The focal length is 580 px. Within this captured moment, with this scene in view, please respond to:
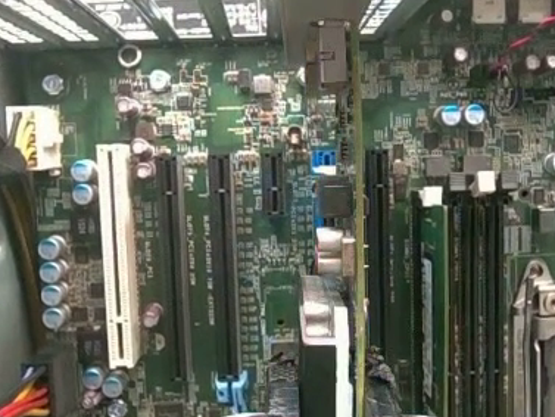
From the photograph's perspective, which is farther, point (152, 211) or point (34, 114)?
point (152, 211)

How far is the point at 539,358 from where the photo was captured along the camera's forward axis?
23.8 cm

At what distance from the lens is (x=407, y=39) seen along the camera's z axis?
230mm

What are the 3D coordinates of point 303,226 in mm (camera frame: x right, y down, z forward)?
(11, 7, 236)

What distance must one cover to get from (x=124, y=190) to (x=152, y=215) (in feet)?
0.053

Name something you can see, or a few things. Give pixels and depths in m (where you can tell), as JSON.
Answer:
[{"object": "gpu", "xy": [329, 341]}, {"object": "green motherboard", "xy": [199, 120], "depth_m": 0.232}]

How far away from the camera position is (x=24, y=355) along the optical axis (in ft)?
0.765

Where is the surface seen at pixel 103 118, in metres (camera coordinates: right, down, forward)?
(-0.069, -0.036, 0.231)

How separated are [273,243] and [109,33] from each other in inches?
3.96

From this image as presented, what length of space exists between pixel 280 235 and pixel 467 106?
0.090 meters

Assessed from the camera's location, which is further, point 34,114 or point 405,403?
point 405,403

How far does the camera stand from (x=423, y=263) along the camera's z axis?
8.92 inches

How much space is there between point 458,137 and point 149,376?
160 millimetres

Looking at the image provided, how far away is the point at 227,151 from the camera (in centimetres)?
23.3

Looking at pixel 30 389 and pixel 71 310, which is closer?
pixel 30 389

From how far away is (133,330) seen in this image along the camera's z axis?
229 millimetres

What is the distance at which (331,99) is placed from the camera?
9.08 inches

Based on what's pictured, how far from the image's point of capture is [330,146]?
0.233m
